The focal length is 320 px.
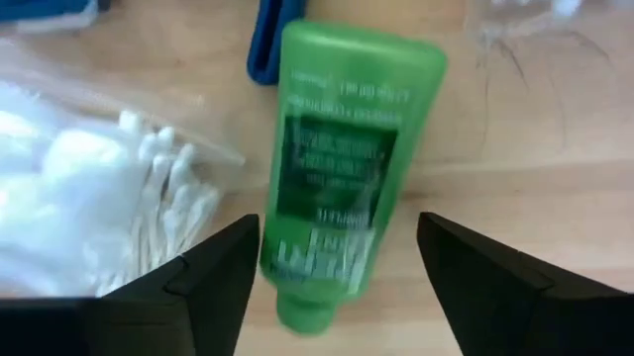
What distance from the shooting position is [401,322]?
0.440 feet

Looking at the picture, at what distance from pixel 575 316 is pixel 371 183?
1.69 inches

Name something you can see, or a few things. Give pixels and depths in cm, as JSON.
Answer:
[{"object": "dark blue stick", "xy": [267, 40], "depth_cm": 8.5}]

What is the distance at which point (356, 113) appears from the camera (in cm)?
6.8

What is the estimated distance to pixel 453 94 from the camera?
3.48 inches

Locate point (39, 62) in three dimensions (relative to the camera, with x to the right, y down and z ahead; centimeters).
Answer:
(-8.3, -3.4, 9.6)

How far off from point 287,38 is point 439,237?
66 millimetres

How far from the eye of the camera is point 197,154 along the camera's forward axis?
0.331 feet

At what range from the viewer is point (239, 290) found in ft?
0.279

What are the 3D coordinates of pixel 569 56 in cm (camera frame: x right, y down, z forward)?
(6.4, -3.0, 8.1)

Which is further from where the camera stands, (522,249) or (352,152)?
(522,249)

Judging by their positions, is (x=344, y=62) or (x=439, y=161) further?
(x=439, y=161)

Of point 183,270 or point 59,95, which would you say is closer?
point 183,270

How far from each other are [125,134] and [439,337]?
140 millimetres

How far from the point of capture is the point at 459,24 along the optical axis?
8.0cm

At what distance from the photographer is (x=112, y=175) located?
8.9 centimetres

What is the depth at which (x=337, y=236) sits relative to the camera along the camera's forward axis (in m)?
0.082
